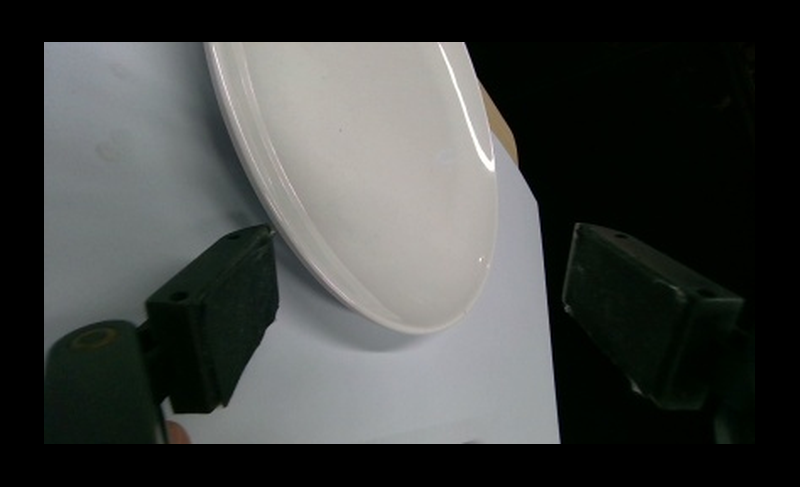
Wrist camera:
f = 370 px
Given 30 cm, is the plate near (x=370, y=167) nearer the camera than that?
yep

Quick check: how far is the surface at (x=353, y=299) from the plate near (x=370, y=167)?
6.4 cm

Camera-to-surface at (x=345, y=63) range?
15.1 cm

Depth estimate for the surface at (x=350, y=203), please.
14.5 cm

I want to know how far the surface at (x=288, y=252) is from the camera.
12.1 cm

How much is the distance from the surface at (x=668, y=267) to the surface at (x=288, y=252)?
10.2 cm

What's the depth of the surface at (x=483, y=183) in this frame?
24.3 cm

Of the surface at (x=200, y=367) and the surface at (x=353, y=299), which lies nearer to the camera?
the surface at (x=200, y=367)

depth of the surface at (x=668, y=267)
7.1 cm

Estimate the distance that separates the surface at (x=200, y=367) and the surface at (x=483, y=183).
21.1 cm

